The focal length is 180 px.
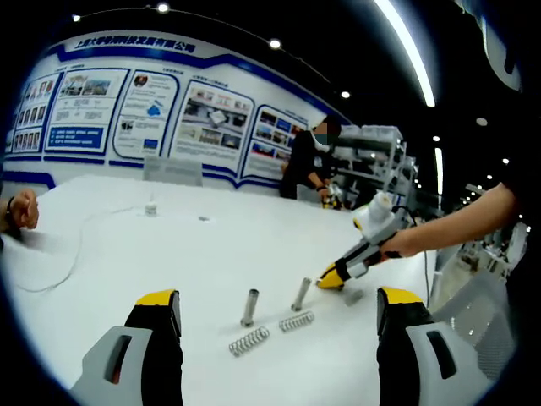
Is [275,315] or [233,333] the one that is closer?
[233,333]

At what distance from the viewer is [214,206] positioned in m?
0.708

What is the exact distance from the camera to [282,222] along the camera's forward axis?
729 mm

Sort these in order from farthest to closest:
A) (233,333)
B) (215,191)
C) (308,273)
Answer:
1. (215,191)
2. (308,273)
3. (233,333)

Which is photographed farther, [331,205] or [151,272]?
[331,205]

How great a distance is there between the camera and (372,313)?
0.824 feet

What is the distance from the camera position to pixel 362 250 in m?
0.315

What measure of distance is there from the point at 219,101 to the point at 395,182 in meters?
2.889

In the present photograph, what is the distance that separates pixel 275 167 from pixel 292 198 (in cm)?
119.1

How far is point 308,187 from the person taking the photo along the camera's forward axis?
161.8 cm

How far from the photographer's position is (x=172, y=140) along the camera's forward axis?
1.756 metres

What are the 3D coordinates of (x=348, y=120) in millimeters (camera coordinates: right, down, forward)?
(1592, -1911, 3366)

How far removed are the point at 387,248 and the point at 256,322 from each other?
24.0 centimetres

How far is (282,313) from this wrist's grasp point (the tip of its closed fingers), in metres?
0.154

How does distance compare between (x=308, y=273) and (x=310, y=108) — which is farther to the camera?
(x=310, y=108)

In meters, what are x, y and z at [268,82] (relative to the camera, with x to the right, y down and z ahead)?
(-0.112, -1.833, 2.160)

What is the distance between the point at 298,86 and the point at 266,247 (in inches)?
114.81

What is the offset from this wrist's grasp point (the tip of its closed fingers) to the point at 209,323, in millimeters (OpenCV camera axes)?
(-87, 86, 63)

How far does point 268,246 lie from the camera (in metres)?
0.464

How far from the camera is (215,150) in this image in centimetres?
210.6

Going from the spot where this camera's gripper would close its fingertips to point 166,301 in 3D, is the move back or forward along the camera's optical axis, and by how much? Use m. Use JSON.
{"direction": "back", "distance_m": 0.040}

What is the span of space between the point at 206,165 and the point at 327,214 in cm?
163.8

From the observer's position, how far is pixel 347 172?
2414 mm

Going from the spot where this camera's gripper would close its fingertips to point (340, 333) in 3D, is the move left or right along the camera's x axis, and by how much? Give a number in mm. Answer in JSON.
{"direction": "right", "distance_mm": 90}

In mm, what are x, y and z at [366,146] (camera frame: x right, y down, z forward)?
(1466, -989, 2525)

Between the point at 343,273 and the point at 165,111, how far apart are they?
2.267 metres

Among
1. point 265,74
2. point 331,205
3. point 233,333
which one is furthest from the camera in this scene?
point 265,74
